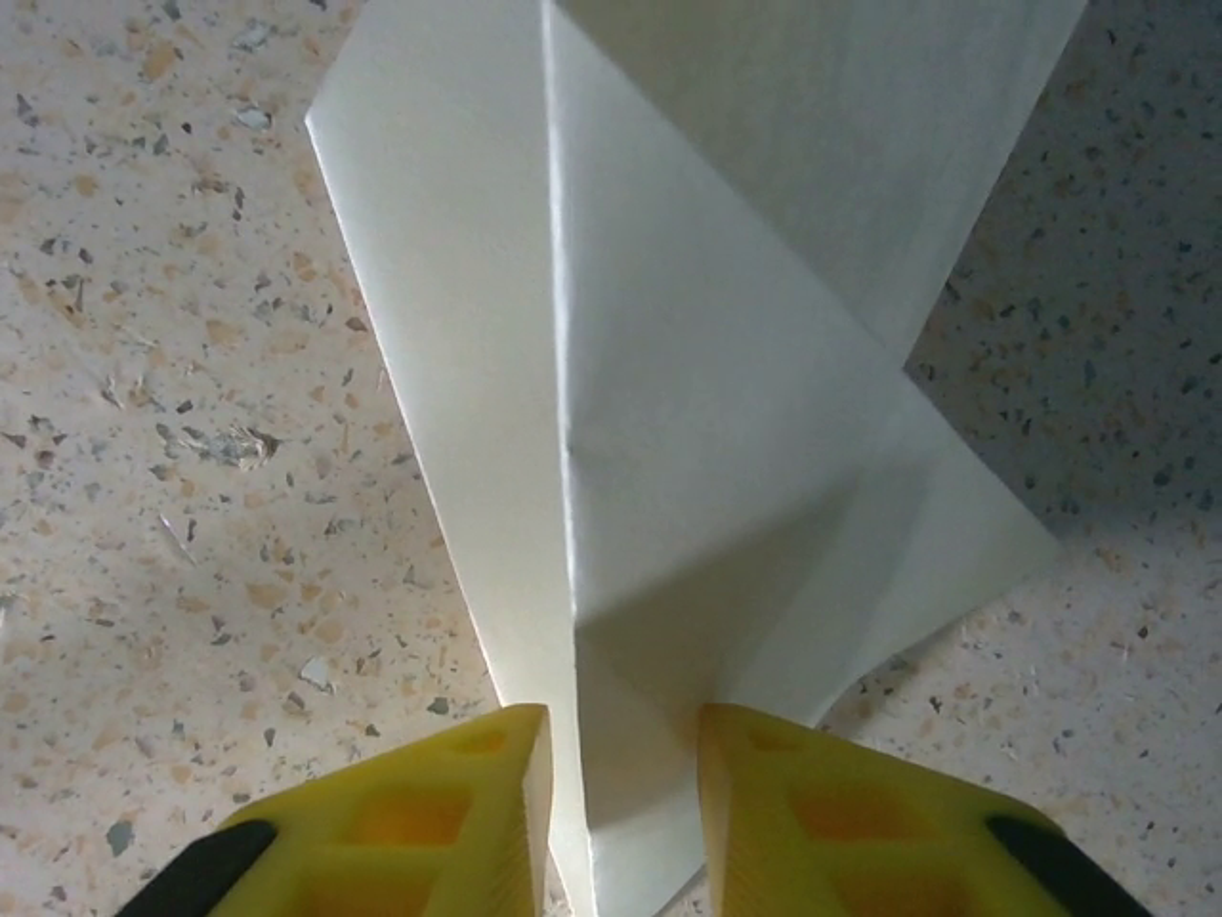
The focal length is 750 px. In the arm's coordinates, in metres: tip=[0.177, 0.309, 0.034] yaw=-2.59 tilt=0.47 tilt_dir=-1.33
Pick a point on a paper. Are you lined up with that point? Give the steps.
Paper: at (701, 495)
Spot straight below the gripper: (601, 686)
Gap right in the picture: about 0.016 m
Gap up in the picture: about 0.030 m
Picture right, in the arm's axes = (cos(yaw), sin(yaw)) = (cos(-2.59), sin(-2.59)) = (-0.852, -0.524)
Picture up, in the arm's axes = (-sin(yaw), cos(yaw)) = (0.524, -0.852)
Move = gap right * picture right + gap up * picture up = 0.016 * (-0.852, -0.524) + 0.030 * (0.524, -0.852) = (0.002, -0.034) m
Goal = tip + move = (0.177, 0.309) + (0.002, -0.034) = (0.179, 0.275) m
Distance to move = sqrt(0.002^2 + (-0.034)^2) = 0.034 m
Lined up (within 0.02 m)? 0.034 >= 0.02, so no
